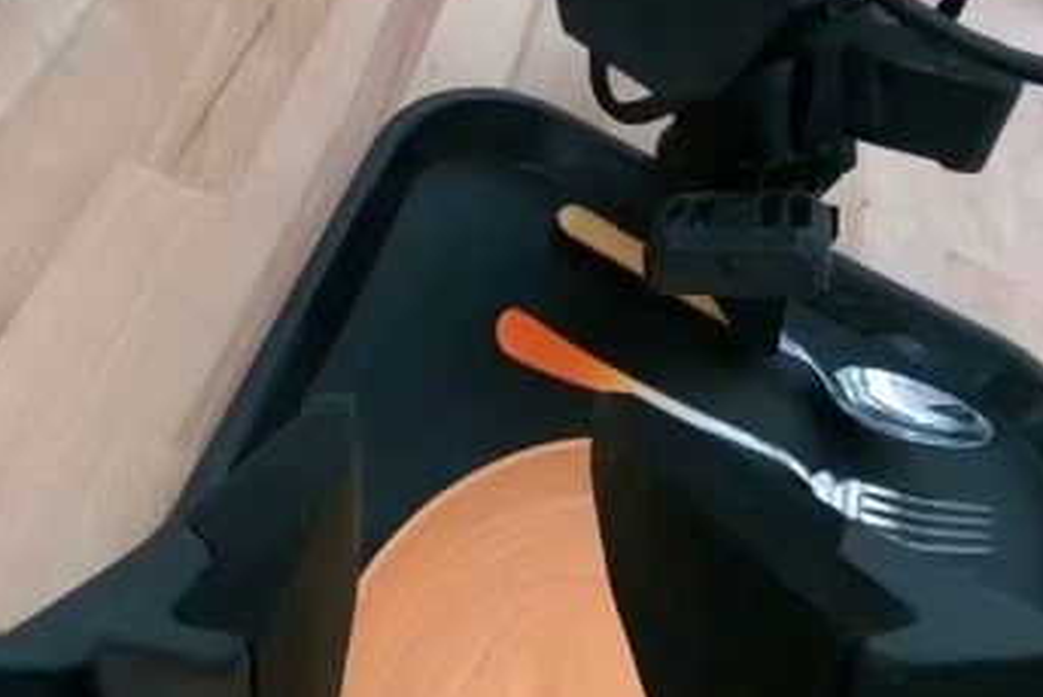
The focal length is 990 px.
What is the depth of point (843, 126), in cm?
32.2
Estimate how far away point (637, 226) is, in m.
0.425
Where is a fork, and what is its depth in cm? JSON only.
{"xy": [944, 528], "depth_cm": 38.8}
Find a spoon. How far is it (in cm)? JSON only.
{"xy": [898, 406], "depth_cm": 40.9}
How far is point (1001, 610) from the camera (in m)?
0.061
